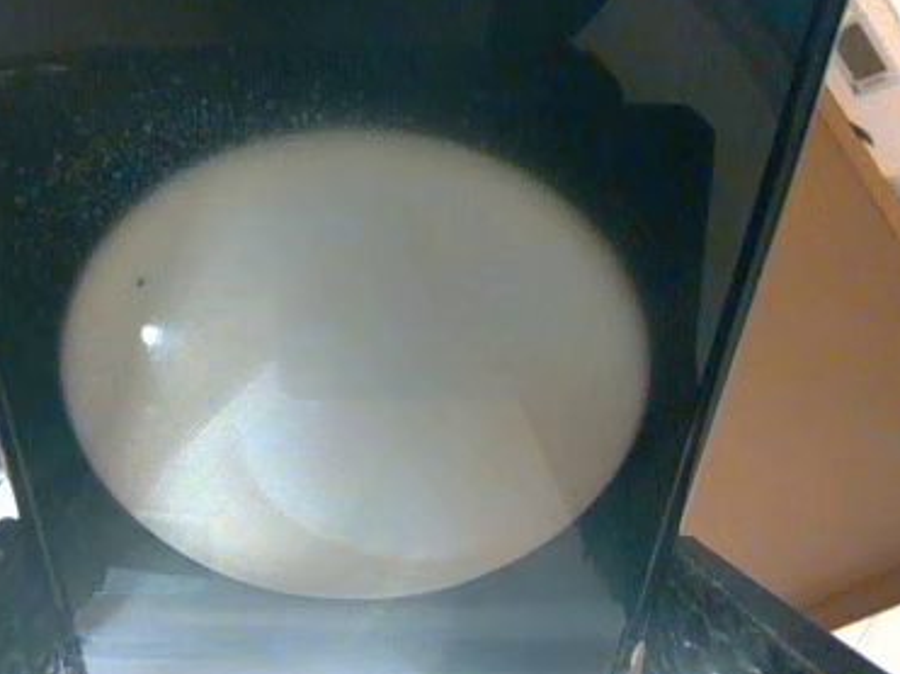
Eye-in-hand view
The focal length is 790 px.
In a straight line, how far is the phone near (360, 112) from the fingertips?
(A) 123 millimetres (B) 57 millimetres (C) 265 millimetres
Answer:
(B)
